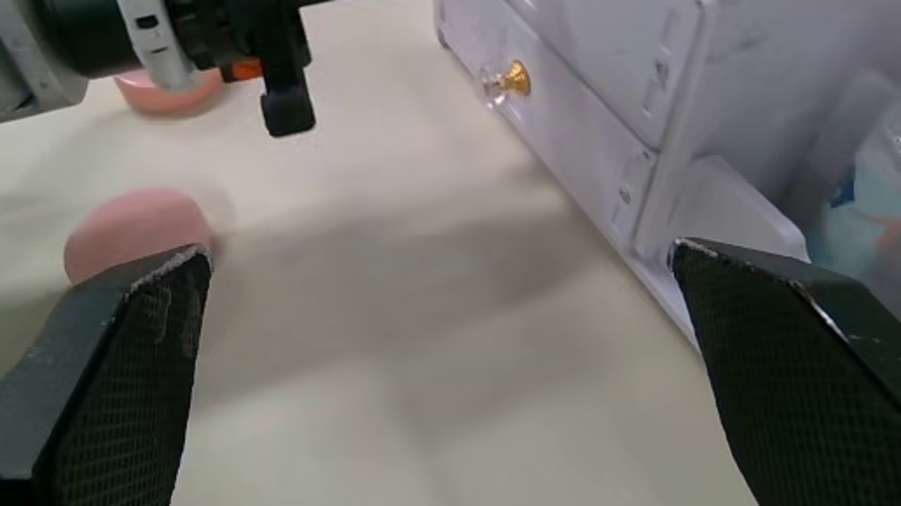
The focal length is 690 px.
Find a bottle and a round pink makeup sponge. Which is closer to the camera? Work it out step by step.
Bottle: at (875, 234), depth: about 16.8 cm
Round pink makeup sponge: at (142, 224), depth: about 26.2 cm
Comparison: 16.8 < 26.2
Closer to the camera: bottle
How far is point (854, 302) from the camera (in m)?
0.071
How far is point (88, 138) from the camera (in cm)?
31.7
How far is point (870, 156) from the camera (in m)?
0.165
